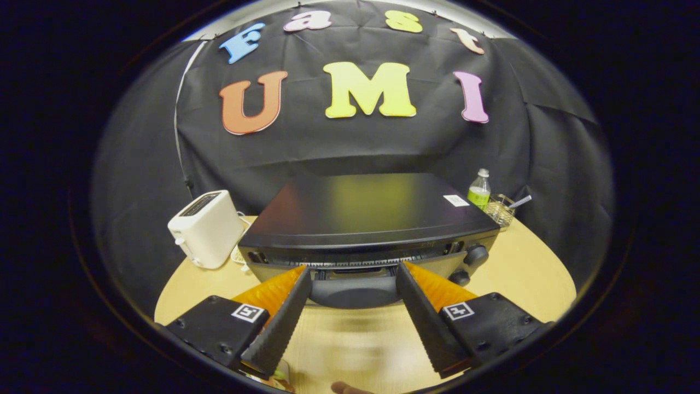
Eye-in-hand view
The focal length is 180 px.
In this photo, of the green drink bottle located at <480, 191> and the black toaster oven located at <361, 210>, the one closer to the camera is the black toaster oven.
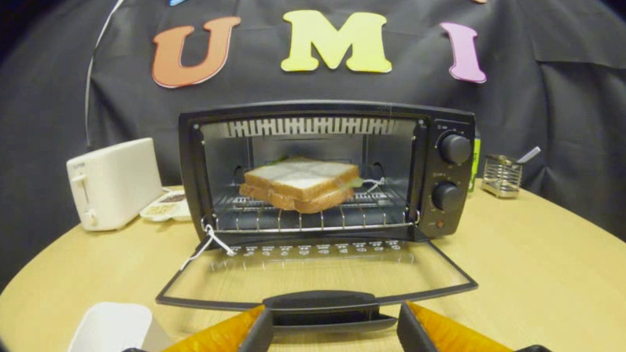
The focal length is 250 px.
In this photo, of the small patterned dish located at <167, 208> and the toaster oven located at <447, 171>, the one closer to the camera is the toaster oven.
